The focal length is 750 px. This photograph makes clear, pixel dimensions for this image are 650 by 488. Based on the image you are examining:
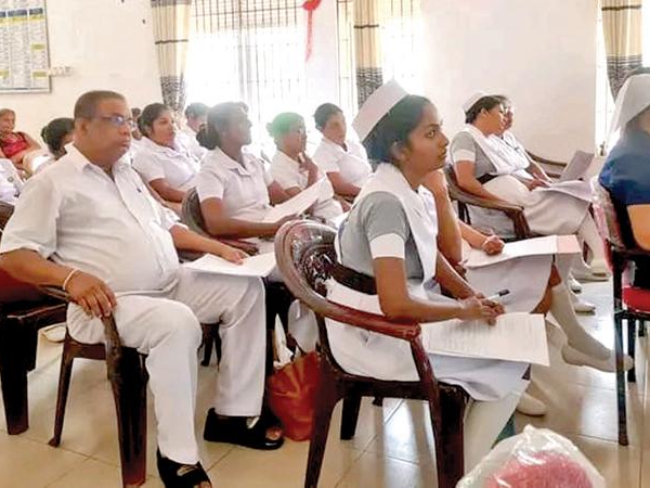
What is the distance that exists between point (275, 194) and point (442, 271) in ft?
5.10

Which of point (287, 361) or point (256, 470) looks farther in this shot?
point (287, 361)

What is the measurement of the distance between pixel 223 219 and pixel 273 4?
3.81 m

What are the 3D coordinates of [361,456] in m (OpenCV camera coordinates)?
(0.11, 0.66, 2.34)

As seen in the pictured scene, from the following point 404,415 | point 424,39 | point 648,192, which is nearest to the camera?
point 648,192

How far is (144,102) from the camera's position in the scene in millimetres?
6805

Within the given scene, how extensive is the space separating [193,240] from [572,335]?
1420mm

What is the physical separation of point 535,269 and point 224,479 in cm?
112

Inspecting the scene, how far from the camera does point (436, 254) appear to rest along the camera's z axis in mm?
2055

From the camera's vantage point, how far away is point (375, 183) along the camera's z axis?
6.23 feet

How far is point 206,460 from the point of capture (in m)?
2.35

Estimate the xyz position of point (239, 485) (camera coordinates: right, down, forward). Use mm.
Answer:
(-247, 700, 2188)

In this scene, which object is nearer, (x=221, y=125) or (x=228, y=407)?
(x=228, y=407)

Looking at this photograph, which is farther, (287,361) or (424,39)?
(424,39)

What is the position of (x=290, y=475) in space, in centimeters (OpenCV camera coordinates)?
(-10, 69, 223)

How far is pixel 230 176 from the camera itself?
120 inches

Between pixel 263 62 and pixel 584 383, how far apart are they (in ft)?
14.4

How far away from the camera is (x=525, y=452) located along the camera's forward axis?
93 centimetres

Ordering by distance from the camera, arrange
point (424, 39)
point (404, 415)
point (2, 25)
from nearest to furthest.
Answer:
point (404, 415)
point (424, 39)
point (2, 25)

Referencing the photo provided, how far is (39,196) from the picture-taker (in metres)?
2.16

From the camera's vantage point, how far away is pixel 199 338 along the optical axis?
2.15 m

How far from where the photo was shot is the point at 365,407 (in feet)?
8.82

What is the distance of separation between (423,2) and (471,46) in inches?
20.0
